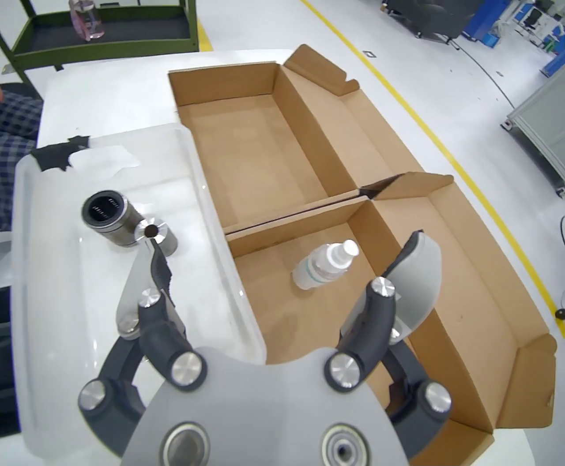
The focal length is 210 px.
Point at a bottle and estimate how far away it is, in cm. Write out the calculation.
Pixel: (326, 262)
Edges: (317, 248), (335, 279)
Span in the image = √((335 − 317)² + (279 − 248)²) = 36 px
Actual span ≈ 3.8 cm
Depth = focal length × actual span ÷ span in the image = 210 × 3.8 ÷ 36 = 22.2 cm
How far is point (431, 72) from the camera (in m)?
1.84
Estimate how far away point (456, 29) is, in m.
2.12
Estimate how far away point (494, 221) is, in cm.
116.9
